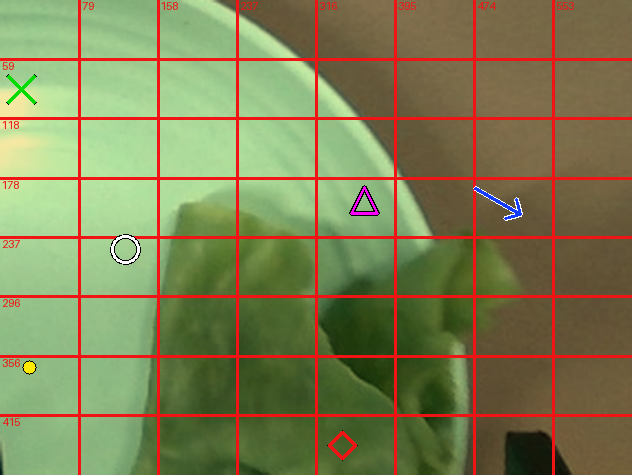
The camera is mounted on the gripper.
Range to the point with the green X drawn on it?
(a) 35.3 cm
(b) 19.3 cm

(b) 19.3 cm

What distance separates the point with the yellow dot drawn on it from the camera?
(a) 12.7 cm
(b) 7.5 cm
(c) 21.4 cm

(c) 21.4 cm

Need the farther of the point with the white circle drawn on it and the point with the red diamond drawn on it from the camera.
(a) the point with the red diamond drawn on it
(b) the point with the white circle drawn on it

(b) the point with the white circle drawn on it

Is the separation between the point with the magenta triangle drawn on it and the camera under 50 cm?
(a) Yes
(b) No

(a) Yes

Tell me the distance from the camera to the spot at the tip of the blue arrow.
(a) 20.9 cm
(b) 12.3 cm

(a) 20.9 cm

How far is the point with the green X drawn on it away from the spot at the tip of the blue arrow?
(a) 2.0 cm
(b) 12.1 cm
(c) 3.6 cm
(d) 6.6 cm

(b) 12.1 cm

